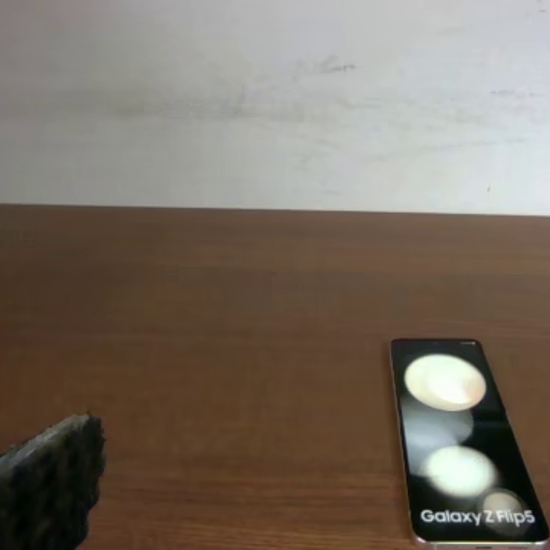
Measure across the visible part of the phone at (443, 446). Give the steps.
True span ≈ 7.0 cm
Opposite edges: (403, 452), (513, 437)
Apparent span = sqrt((513 - 403)^2 + (452 - 437)^2) = 111 px
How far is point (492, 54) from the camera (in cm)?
52.2
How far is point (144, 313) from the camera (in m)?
0.426
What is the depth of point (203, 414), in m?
0.326
